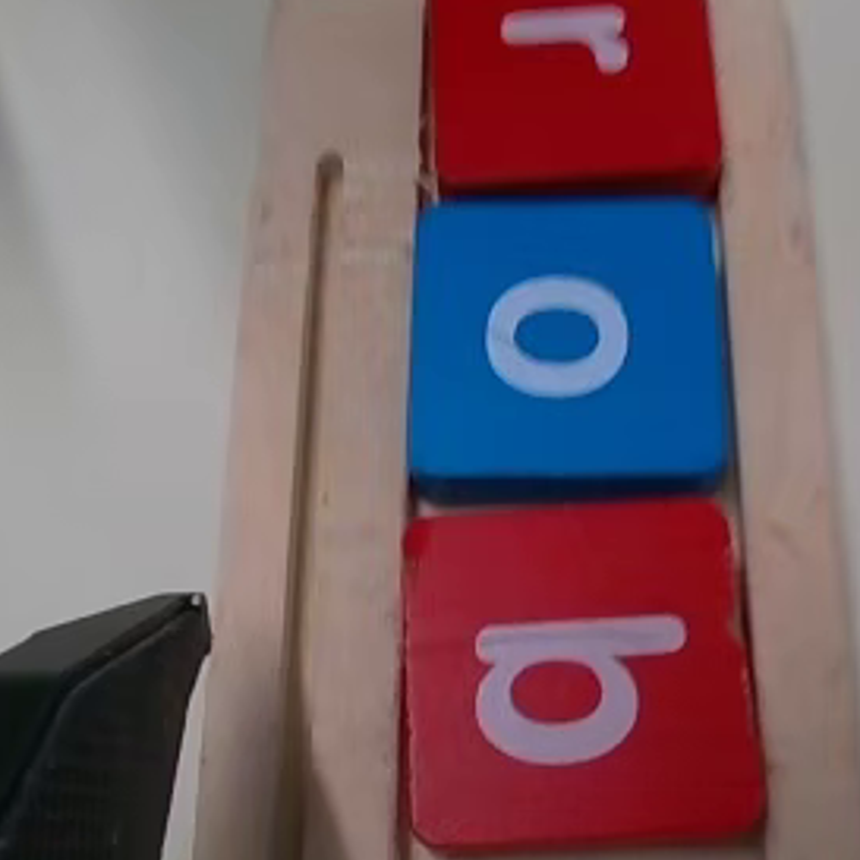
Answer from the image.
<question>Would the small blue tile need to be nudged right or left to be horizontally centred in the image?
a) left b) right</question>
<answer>a) left</answer>
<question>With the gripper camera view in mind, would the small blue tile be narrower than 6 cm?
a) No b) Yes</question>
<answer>b) Yes</answer>
